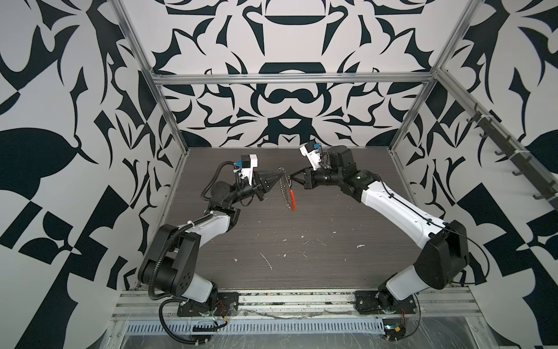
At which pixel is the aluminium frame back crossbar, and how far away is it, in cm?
(424, 78), 96.5 cm
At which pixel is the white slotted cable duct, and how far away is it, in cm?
(324, 328), 71.4 cm
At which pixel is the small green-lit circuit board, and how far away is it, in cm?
(394, 330), 71.4 cm
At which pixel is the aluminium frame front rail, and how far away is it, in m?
(266, 305), 0.764 m
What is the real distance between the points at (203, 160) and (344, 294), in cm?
94.0
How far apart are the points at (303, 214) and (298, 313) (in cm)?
37.5
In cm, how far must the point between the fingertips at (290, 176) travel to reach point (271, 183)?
9.2
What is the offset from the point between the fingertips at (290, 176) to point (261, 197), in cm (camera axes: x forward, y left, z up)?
-9.1, 9.6, -6.1
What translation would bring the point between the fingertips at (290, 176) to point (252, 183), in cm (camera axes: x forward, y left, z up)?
-10.4, 12.2, -1.8
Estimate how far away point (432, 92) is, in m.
0.995
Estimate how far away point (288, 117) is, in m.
1.130
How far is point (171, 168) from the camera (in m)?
1.169
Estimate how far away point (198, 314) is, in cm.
73.0
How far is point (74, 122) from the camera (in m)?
0.605
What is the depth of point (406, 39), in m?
0.857
